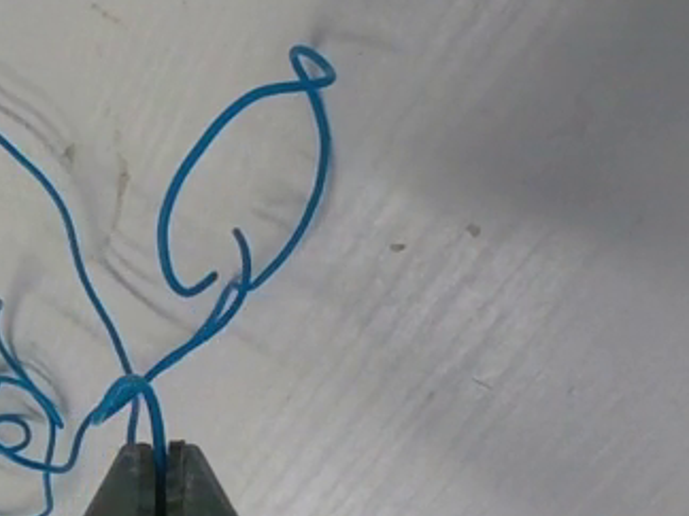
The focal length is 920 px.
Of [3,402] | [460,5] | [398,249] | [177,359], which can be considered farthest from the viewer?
[3,402]

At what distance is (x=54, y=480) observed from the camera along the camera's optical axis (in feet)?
0.874

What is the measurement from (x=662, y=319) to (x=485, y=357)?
36mm

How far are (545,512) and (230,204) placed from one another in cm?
10.2

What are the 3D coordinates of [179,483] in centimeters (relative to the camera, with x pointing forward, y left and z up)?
(11.6, 2.2, -2.9)

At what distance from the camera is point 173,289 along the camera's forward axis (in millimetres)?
230

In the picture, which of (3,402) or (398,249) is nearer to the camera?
(398,249)

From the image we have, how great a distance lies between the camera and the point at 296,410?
0.756 feet

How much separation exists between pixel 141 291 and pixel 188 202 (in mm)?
29

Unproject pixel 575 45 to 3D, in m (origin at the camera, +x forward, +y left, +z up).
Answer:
(0.184, -0.041, 0.039)

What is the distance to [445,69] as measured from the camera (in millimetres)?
193

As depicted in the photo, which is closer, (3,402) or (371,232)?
(371,232)

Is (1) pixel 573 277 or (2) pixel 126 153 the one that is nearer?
(1) pixel 573 277

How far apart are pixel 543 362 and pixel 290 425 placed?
0.064m

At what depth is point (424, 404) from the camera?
8.60 inches

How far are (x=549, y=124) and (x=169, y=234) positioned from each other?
0.091m

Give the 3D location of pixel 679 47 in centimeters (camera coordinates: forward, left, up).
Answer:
(18.0, -5.8, 3.7)

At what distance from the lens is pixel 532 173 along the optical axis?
0.638 feet

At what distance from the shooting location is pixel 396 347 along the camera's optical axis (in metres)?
0.216

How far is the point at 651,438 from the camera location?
0.205 metres

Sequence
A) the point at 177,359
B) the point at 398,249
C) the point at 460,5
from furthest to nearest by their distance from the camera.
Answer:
the point at 177,359 → the point at 398,249 → the point at 460,5

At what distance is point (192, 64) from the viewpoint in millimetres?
208

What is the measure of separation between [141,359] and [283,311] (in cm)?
4.6
